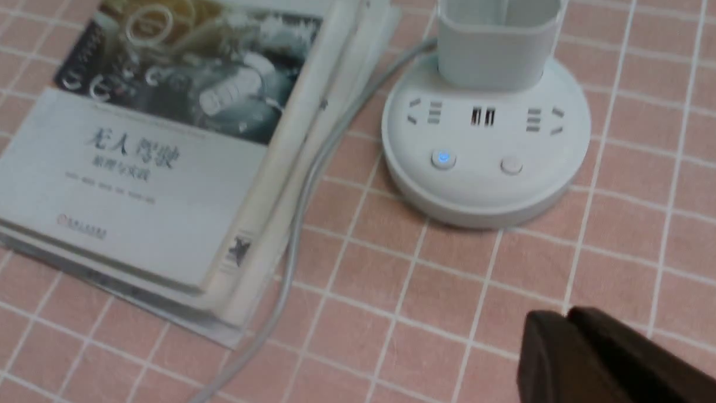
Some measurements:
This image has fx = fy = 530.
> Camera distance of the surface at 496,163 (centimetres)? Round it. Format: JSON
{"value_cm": 33}
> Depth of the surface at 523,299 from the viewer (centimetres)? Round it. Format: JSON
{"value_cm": 33}
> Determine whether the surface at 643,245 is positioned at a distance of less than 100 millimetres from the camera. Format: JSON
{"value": false}
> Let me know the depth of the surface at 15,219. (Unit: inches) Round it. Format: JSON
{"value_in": 14}
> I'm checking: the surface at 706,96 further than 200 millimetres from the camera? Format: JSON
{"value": true}
